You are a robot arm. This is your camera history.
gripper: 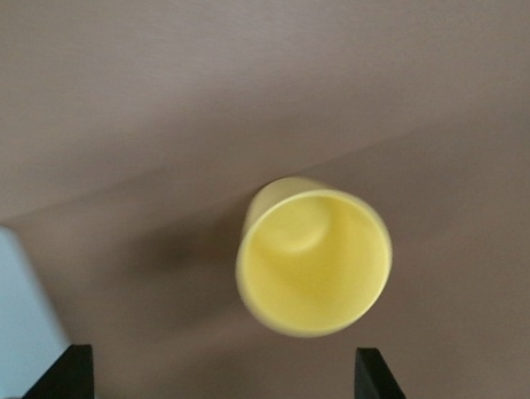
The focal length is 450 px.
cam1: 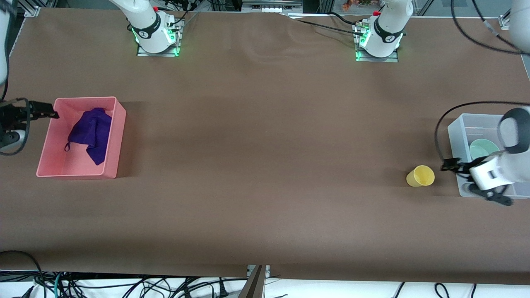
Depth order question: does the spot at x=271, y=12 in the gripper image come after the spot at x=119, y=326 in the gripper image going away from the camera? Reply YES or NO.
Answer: NO.
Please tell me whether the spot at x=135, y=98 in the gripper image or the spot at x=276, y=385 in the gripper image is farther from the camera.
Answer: The spot at x=276, y=385 in the gripper image.
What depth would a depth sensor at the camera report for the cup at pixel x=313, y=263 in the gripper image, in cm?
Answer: 28.8 cm.
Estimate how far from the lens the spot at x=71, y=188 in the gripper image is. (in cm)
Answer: 28.2 cm.
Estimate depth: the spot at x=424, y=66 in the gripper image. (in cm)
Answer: 28.3 cm.
